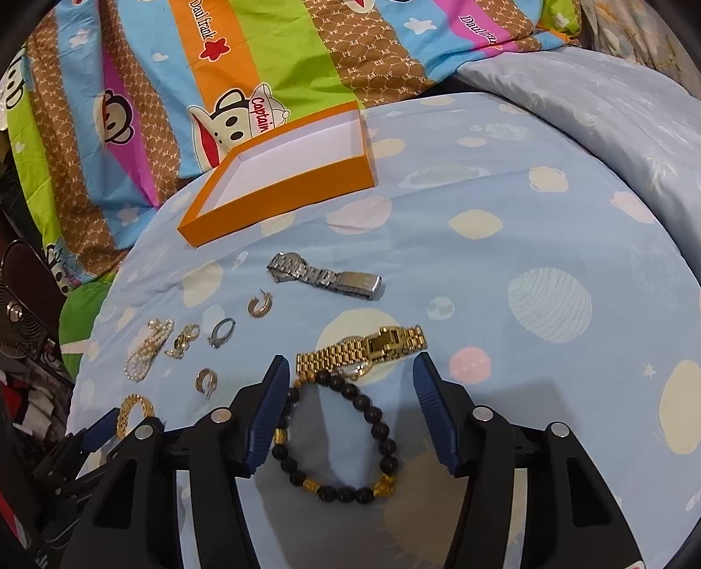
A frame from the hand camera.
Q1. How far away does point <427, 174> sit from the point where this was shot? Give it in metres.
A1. 0.215

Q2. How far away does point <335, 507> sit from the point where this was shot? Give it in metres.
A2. 0.094

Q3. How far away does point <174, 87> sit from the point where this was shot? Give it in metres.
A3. 0.394

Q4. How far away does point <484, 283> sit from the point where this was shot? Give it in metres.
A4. 0.138

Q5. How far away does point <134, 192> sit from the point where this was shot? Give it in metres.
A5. 0.525

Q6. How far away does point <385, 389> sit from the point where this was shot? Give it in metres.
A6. 0.123

